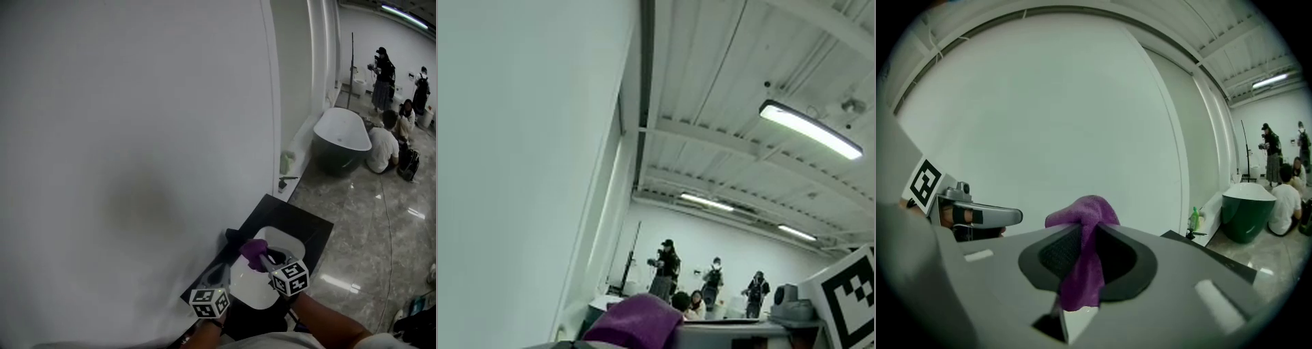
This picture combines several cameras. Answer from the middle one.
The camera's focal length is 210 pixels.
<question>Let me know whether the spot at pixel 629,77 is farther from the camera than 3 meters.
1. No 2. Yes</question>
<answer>1</answer>
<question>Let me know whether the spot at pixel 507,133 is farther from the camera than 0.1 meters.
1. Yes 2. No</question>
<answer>1</answer>
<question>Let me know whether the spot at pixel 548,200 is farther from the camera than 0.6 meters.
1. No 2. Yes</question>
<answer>1</answer>
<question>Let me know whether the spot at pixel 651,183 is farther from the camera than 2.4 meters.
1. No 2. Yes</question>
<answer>2</answer>
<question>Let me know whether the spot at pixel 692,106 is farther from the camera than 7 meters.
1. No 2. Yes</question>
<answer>1</answer>
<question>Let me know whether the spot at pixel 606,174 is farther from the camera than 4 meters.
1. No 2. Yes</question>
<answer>1</answer>
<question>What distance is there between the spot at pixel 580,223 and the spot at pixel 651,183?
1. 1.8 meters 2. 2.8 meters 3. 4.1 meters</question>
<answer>3</answer>
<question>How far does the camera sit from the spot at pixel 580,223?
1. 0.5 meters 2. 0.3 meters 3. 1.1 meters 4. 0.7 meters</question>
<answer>4</answer>
